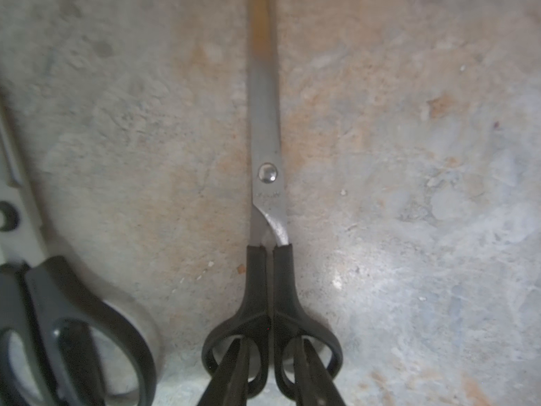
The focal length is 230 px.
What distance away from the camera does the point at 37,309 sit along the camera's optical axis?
0.08 metres

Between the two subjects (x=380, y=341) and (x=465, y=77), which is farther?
(x=380, y=341)

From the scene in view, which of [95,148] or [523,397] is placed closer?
[95,148]

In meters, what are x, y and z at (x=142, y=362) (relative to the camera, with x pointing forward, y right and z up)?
(0.088, -0.048, -0.056)

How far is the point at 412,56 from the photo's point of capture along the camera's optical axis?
0.243ft

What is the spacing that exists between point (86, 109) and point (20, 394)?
11.6 cm

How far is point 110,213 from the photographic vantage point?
0.274ft

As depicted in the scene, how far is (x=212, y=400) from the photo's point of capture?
6.0 cm

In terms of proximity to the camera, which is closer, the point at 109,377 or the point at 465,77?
the point at 465,77

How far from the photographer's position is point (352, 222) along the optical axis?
8.5 cm

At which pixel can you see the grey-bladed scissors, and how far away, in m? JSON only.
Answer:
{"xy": [268, 197], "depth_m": 0.082}

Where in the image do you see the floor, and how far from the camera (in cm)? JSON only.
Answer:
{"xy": [454, 212], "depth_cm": 8.4}

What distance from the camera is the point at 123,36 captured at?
73 millimetres

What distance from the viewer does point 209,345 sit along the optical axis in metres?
0.09

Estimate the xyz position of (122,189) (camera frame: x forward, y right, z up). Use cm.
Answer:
(8.2, -5.1, 0.4)

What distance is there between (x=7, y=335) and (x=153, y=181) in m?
0.08

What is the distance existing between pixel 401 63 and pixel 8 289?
150mm

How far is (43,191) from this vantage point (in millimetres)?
82
